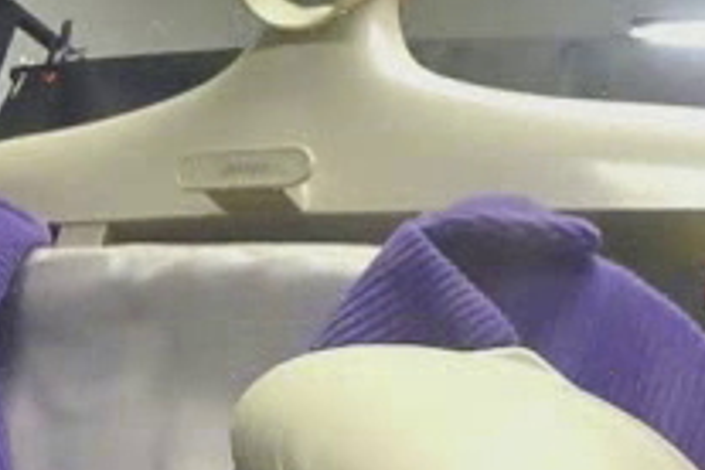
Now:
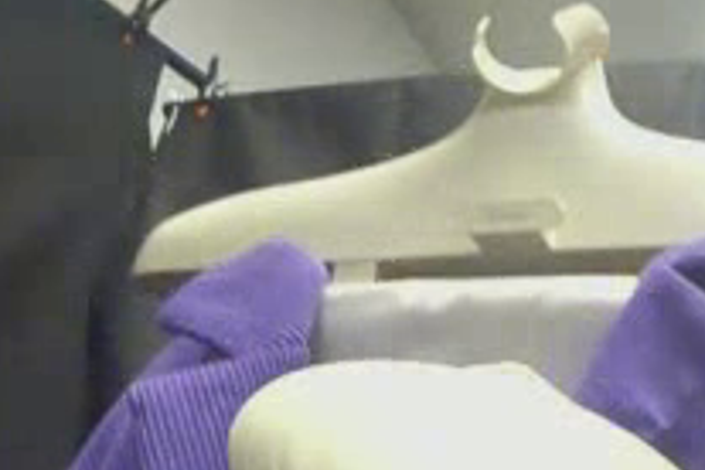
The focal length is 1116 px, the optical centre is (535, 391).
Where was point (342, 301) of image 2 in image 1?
[47, 267]
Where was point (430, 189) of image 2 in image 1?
[174, 139]
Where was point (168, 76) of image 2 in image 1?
[20, 39]
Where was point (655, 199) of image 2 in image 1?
[435, 156]
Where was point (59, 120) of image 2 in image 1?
out of view
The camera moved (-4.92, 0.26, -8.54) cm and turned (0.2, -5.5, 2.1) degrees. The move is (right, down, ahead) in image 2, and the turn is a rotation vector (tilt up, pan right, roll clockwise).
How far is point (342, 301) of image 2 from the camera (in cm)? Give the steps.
Same point in image 1: (47, 267)
Lens distortion: too large to triangulate
Estimated depth ~ 42.4 cm
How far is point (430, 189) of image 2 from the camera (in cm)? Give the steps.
Same point in image 1: (174, 139)
Lens distortion: too large to triangulate
Estimated depth ~ 45.9 cm
